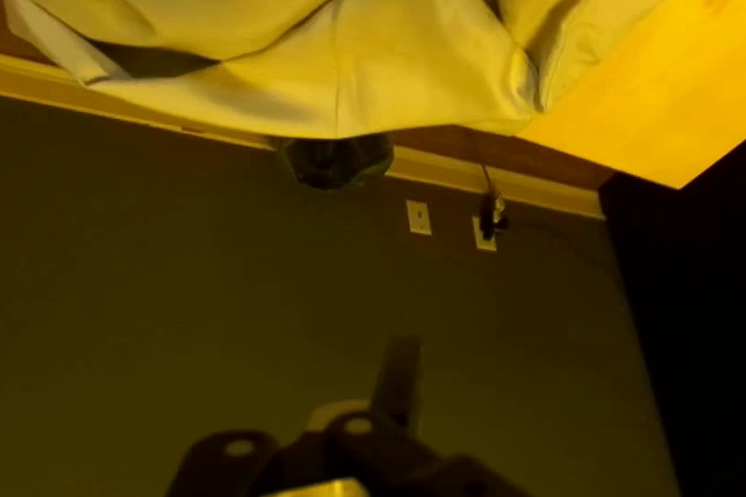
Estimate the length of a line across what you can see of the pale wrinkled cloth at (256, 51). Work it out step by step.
Real size: about 24.9 cm
Edges: (43, 51), (606, 51)
Size in the image = 606 - 43 = 563 px
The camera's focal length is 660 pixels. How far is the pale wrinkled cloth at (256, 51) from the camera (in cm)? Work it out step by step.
Distance = focal length * real size / size in the image = 660 * 24.9 / 563 = 29.2 cm
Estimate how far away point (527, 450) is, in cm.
170.5
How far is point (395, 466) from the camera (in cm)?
10.3
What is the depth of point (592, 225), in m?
2.182
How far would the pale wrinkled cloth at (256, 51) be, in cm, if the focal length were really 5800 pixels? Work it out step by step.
Distance = focal length * real size / size in the image = 5800 * 24.9 / 563 = 256.5 cm
